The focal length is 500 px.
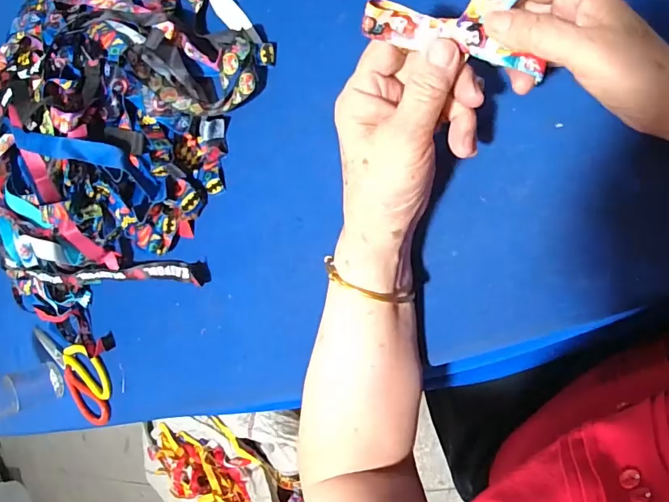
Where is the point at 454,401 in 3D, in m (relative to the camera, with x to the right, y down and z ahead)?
(0.116, 0.152, 0.474)

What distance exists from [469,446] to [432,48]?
1.245 feet

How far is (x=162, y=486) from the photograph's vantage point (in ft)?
4.342

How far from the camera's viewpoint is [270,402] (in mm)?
469

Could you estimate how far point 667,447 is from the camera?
0.681ft

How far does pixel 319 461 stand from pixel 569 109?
1.040 feet

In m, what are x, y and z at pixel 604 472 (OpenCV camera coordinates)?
(0.145, 0.129, 0.230)

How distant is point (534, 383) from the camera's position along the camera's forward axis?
1.371 feet

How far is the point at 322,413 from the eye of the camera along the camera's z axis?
1.163 feet

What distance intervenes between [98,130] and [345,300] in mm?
315

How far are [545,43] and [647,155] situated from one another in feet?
0.376

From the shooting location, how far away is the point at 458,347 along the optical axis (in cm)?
37.1

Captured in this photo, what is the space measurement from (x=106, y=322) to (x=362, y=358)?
393 millimetres

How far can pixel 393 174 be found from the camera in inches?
11.08

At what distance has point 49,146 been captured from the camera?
1.394ft

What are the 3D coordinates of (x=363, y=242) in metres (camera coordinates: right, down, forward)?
(0.018, -0.005, 0.310)

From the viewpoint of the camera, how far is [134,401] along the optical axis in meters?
0.574
